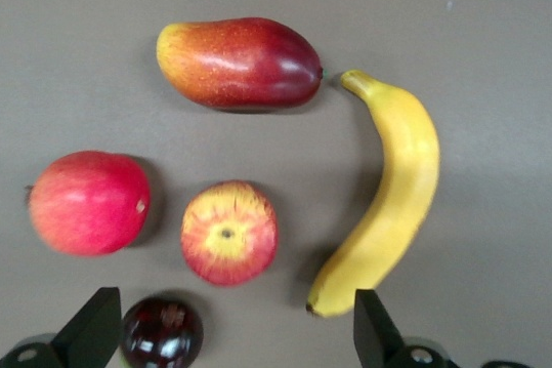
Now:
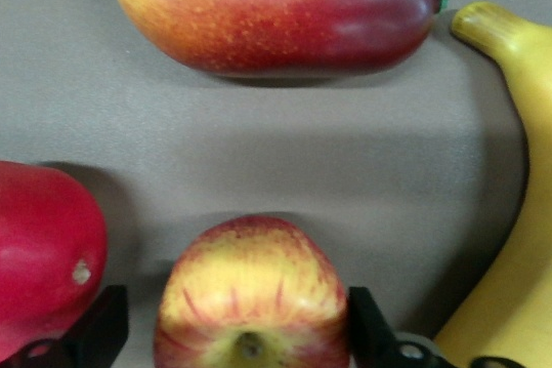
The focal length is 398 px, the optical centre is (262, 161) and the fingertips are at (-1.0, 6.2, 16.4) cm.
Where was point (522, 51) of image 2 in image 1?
[372, 97]
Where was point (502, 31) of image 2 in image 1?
[363, 85]
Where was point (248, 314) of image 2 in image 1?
[221, 218]
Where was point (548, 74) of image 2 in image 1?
[383, 109]
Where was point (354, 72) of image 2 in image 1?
[282, 106]
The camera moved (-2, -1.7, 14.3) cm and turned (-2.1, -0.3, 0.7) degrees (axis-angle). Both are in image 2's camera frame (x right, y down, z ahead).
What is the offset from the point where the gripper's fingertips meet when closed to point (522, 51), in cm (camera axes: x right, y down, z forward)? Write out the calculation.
Same point in image 1: (372, 97)
Lens distortion: small
Corrected for the turn = (372, 97) rotated by (2.1, 0.3, -0.7) degrees = (374, 80)
Shift in x = 374 - 522 = -148 px
Pixels from centre = 374 - 262 = 112 px
Depth = (focal length * move right - pixels from centre * move ahead) / shift = (398 * (-2) - 112 * 14.3) / (-148) = (-796 - 1601.6) / (-148) = -2397.6 / (-148) = 16.2 cm
Right of the camera = (x - centre x) * depth / focal length = (522 - 262) * 16.2 / 398 = 10.6 cm
Down from the camera = (y - centre y) * depth / focal length = (51 - 161) * 16.2 / 398 = -4.5 cm
From the fingertips = (right, down, depth) - fingertips = (10.6, -4.5, 16.2) - (-1.0, 6.2, 16.4) = (11.6, -10.7, -0.2) cm
Between the fingers? no
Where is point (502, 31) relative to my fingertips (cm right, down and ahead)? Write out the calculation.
Same point in image 1: (363, 85)
Lens distortion: small
Corrected for the turn = (363, 85) rotated by (2.1, 0.3, -0.7) degrees = (365, 68)
Shift in x = 365 - 502 = -137 px
Pixels from centre = 365 - 262 = 103 px
Depth = (focal length * move right - pixels from centre * move ahead) / shift = (398 * (-2) - 103 * 14.3) / (-137) = (-796 - 1472.9) / (-137) = -2268.9 / (-137) = 16.6 cm
Right of the camera = (x - centre x) * depth / focal length = (502 - 262) * 16.6 / 398 = 10.0 cm
Down from the camera = (y - centre y) * depth / focal length = (31 - 161) * 16.6 / 398 = -5.4 cm
From the fingertips = (right, down, depth) - fingertips = (10.0, -5.4, 16.6) - (-1.0, 6.2, 16.4) = (11.0, -11.6, 0.2) cm
Between the fingers? no
